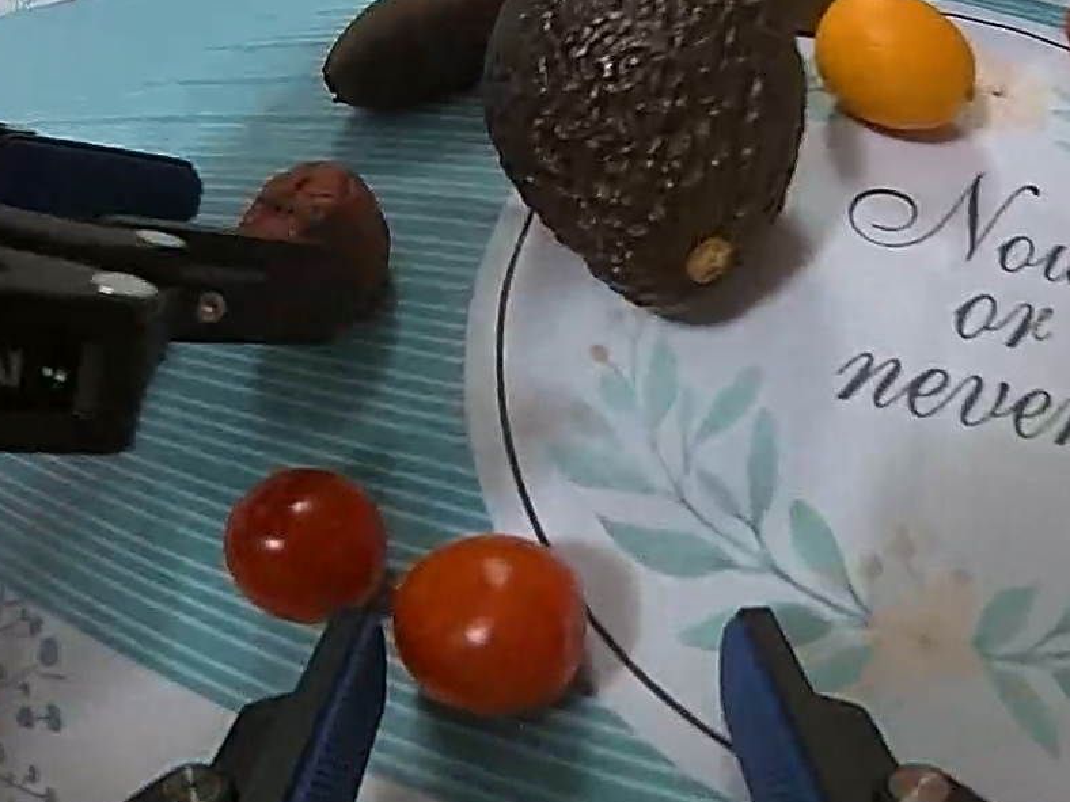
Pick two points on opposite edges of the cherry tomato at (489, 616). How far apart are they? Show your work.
Physical span ≈ 2.7 cm
Edge pixels: (485, 535), (494, 718)
Span in the image = √((494 - 485)² + (718 - 535)²) = 183 px
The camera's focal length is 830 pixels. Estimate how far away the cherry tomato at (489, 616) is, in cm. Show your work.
Depth = focal length · physical span / span in the image = 830 · 2.7 / 183 = 12.2 cm
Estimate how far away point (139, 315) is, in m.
0.082
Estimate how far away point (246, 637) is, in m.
0.146
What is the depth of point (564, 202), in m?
0.138
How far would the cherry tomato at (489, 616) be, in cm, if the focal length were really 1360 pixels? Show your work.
Depth = focal length · physical span / span in the image = 1360 · 2.7 / 183 = 20.1 cm
